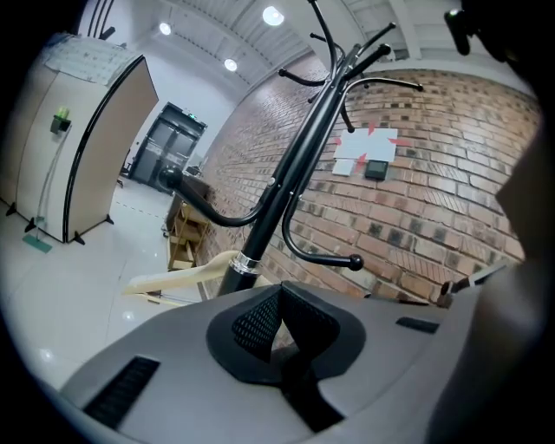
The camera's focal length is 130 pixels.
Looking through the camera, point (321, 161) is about 0.6 m away.
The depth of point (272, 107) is 1.4 m.
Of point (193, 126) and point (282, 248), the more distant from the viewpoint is point (193, 126).
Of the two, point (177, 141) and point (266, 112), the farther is point (177, 141).
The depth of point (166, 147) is 2.8 m.
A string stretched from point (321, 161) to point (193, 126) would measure 4.6 m.
